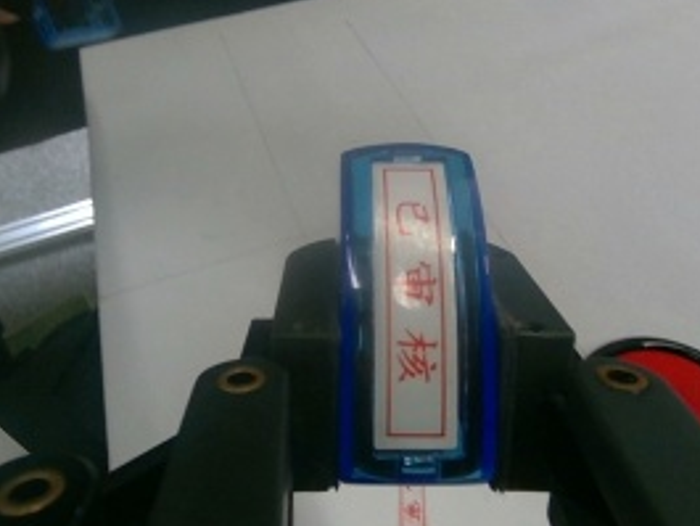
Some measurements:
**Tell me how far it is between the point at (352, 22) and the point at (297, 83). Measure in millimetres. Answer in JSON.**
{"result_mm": 85}

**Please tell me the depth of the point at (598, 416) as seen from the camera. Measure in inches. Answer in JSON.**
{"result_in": 2.5}

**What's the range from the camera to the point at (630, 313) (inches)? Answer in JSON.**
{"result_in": 10.0}

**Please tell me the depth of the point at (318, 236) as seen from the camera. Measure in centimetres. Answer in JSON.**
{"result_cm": 29.9}

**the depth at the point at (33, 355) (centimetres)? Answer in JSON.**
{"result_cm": 39.3}

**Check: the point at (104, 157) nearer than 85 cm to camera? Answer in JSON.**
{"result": true}

